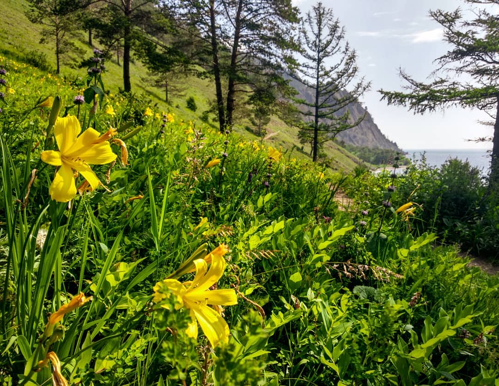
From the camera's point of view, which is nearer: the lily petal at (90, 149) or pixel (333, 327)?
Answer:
lily petal at (90, 149)
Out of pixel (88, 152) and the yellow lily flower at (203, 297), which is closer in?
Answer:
yellow lily flower at (203, 297)
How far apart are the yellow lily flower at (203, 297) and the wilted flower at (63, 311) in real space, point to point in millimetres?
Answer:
140
